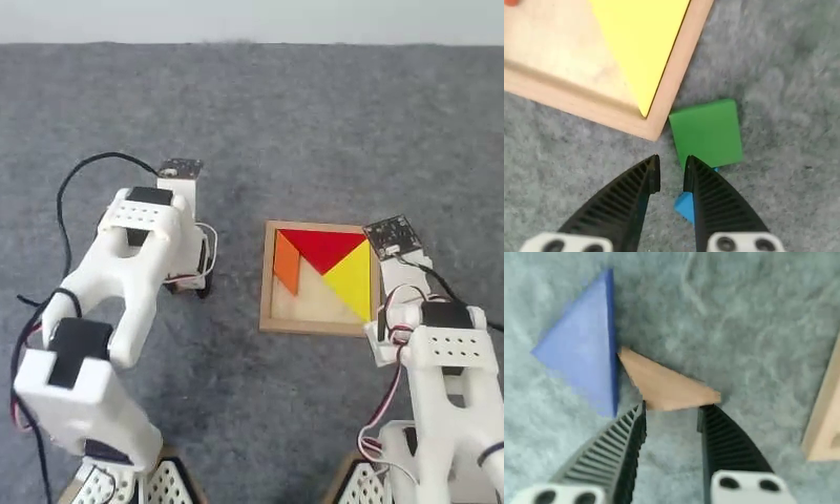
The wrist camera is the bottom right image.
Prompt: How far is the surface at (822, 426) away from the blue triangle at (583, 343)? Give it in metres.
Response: 0.126

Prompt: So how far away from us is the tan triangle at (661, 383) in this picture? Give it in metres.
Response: 0.108

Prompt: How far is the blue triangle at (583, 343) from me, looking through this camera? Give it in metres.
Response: 0.095

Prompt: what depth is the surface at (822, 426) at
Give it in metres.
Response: 0.126

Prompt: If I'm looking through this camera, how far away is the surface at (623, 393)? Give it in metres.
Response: 0.120

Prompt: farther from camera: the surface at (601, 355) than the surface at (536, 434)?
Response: No.

